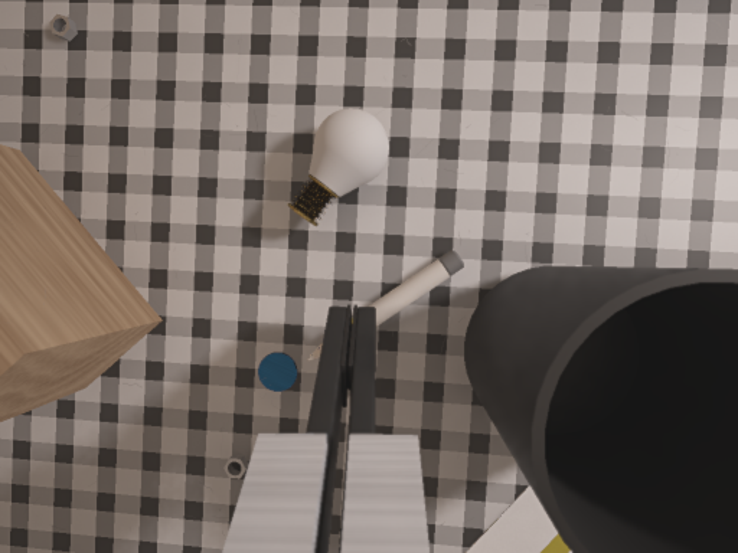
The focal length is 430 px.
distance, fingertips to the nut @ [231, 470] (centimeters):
10.3
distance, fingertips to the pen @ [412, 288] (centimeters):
3.4
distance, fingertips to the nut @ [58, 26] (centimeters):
20.7
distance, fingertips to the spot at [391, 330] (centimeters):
3.3
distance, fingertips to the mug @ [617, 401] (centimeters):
12.8
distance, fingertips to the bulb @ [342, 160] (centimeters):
6.8
